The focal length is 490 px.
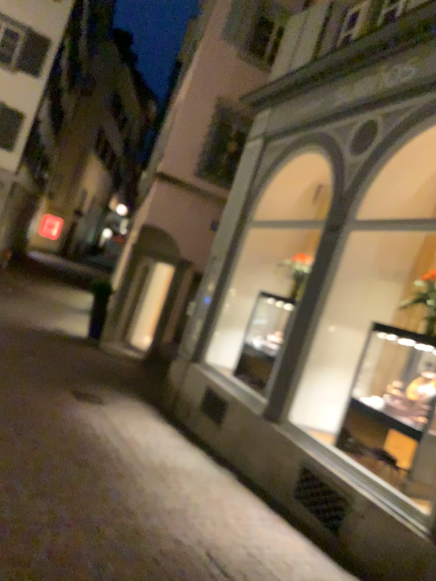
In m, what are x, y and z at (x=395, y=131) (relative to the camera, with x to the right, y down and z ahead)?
(1.62, -1.39, 4.48)

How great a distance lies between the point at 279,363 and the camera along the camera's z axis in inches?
196

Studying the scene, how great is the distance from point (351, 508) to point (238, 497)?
1012mm

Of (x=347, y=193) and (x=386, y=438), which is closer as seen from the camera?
(x=386, y=438)

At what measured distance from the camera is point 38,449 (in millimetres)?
3863

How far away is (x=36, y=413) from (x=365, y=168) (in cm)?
391

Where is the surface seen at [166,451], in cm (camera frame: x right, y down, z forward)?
(-51, 166, 487)

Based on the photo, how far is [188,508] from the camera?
3.59 metres

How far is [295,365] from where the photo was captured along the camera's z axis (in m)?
4.75

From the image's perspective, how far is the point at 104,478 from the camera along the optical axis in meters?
3.68

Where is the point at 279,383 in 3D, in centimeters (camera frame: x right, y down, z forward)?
(61, 97, 482)

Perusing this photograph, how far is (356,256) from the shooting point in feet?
15.9

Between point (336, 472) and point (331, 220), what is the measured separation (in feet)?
7.78

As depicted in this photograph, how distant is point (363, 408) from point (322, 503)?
860 millimetres

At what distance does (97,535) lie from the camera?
278 cm

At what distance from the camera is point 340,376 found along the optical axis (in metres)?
4.88

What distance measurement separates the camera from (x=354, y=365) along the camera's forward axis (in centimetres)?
491

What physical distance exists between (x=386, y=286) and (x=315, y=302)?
2.32 feet

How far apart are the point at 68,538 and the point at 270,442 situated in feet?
7.89
